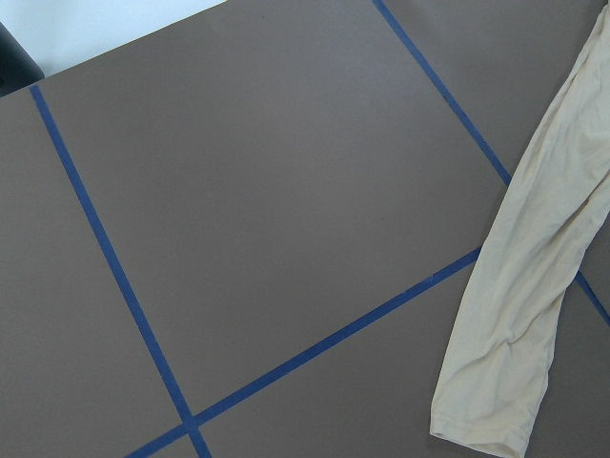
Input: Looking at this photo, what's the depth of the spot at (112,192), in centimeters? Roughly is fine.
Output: About 45 centimeters from the camera.
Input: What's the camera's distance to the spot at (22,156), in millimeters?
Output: Its depth is about 471 millimeters.
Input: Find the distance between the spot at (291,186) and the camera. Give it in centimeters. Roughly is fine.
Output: Roughly 44 centimeters from the viewpoint.
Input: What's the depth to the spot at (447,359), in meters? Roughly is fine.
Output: 0.39 meters.
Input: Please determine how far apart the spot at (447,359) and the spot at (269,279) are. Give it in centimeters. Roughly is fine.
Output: 18 centimeters
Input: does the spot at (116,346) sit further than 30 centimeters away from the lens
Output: yes
